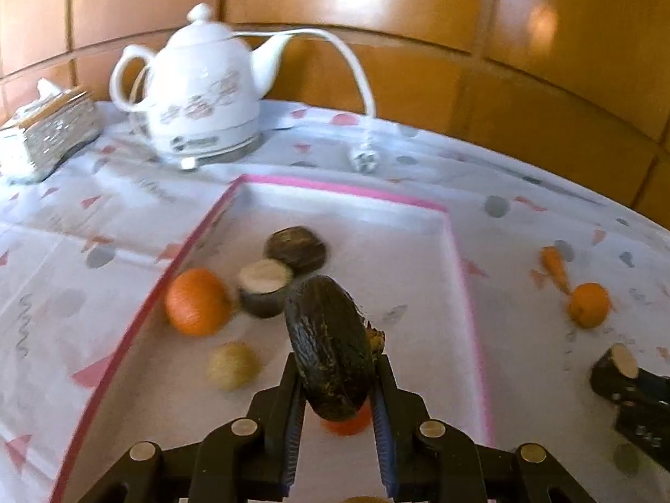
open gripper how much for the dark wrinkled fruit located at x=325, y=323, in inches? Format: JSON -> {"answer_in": 0.9}
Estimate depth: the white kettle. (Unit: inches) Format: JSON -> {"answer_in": 11.9}
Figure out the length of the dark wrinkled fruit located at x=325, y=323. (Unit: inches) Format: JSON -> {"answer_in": 1.9}
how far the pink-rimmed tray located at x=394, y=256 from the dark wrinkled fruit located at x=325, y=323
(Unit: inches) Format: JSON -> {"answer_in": 7.0}
